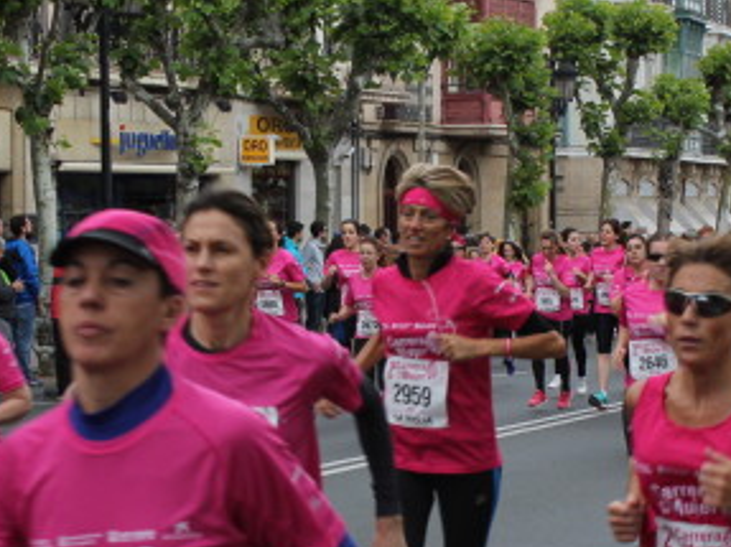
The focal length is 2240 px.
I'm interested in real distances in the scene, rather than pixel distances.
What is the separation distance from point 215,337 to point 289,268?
16.7m

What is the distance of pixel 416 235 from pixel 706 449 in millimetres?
2665

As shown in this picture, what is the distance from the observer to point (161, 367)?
3.96 metres

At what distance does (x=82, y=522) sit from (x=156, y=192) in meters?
39.5

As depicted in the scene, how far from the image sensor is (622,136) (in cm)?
5620

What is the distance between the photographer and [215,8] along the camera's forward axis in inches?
1334

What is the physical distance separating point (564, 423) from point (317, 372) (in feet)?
52.0

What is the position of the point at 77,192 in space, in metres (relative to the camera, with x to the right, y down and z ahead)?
(-5.28, -1.49, 41.36)

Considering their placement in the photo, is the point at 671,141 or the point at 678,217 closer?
the point at 671,141

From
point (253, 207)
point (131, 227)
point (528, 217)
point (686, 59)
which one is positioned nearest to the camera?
point (131, 227)

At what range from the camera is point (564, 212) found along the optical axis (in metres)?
66.4

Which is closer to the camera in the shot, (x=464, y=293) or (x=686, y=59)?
(x=464, y=293)

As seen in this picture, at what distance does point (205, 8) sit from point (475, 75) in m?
17.6

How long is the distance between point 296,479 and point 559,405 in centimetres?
2002

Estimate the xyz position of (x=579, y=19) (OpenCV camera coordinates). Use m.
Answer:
(5.23, -6.22, 54.97)

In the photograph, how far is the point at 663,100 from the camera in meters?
59.4

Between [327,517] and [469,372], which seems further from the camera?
[469,372]

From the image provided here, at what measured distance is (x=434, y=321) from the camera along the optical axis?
812 cm

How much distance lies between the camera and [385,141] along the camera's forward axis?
172 ft

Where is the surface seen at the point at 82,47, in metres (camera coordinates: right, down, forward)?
(-3.71, -2.98, 29.72)

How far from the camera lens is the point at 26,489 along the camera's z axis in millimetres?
3951

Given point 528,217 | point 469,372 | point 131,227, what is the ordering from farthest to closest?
point 528,217, point 469,372, point 131,227

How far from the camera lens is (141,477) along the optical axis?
12.6 feet
